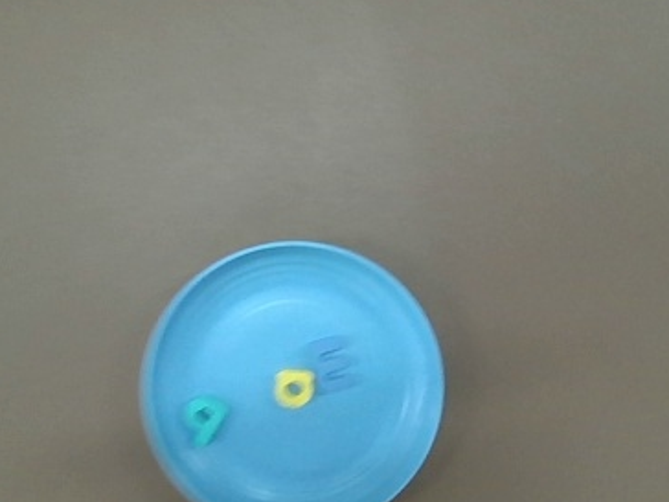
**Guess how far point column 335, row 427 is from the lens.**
about 48.2 centimeters

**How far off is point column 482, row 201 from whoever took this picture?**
about 50.0 centimeters

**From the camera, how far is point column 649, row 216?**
about 50.8 centimeters

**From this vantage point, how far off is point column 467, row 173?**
about 49.9 centimeters

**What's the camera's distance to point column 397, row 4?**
about 49.6 centimeters

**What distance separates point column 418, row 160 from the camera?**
about 49.6 centimeters

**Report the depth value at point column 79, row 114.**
about 47.9 centimeters

